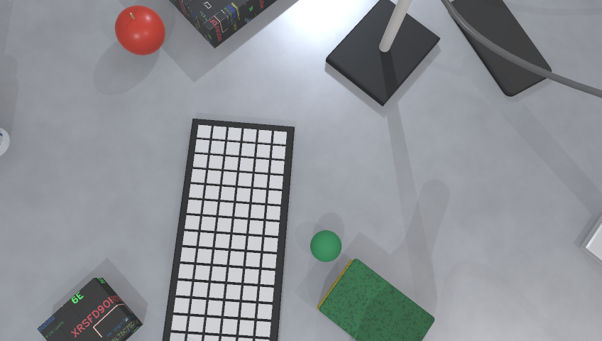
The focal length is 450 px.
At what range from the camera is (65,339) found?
489 millimetres

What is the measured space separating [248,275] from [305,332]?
9.5 cm

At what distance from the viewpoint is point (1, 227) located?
0.541 meters

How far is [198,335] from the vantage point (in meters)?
0.506

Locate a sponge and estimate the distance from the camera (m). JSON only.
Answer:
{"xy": [373, 307], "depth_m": 0.501}

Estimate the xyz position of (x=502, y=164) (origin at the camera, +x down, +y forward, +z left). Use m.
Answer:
(-0.008, 0.586, -0.262)

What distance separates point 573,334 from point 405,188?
262 millimetres

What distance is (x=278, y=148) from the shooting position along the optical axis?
0.561 meters

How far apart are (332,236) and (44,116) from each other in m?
0.396

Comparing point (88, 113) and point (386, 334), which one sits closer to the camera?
point (386, 334)

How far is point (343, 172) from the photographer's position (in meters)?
0.574

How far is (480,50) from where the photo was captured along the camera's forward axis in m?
0.614

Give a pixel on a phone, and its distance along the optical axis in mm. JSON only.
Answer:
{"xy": [505, 36], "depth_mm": 621}

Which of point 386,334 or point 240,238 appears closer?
point 386,334

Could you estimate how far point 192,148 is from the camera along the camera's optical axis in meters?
0.559

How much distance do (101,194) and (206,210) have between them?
13.5cm

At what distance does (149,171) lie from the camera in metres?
0.564

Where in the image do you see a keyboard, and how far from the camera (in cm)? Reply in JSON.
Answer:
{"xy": [231, 234], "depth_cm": 53.7}

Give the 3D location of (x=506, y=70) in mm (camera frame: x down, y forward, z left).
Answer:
(-135, 609, -278)

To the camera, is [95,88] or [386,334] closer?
[386,334]

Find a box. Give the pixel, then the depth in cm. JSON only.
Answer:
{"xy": [91, 317], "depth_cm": 49.6}
